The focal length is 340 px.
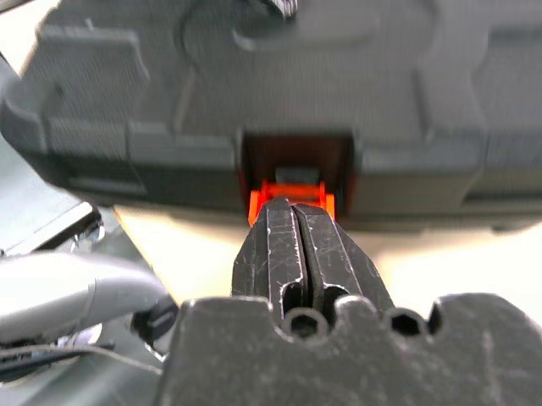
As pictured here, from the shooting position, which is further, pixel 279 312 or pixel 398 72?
pixel 398 72

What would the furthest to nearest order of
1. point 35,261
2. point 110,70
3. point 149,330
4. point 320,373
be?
point 149,330
point 35,261
point 110,70
point 320,373

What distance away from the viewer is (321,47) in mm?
130

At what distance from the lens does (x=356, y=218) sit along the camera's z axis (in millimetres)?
130

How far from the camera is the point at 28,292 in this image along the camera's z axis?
33.9cm

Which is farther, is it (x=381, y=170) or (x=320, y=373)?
(x=381, y=170)

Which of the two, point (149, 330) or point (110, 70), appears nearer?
point (110, 70)

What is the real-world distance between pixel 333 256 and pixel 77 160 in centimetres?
10.4

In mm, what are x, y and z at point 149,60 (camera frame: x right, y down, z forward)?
(-47, -56, 134)

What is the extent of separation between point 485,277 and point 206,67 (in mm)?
148

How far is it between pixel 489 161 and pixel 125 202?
0.453 ft

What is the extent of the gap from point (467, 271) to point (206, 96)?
5.23 inches

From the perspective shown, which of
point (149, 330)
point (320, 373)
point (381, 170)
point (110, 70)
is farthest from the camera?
point (149, 330)

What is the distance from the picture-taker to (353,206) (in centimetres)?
12.3

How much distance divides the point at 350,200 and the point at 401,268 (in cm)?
5.1

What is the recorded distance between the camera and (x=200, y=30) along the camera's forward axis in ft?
0.464

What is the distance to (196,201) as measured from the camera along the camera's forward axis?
0.440 ft

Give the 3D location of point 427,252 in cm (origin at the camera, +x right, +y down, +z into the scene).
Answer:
(7.2, 2.4, 15.1)

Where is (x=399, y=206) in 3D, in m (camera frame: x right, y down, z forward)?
(0.048, 0.003, 0.123)

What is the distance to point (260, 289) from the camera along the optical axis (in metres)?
0.062

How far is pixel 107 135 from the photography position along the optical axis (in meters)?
0.119

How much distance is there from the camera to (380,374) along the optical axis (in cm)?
4.4

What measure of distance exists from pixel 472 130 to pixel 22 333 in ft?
1.359
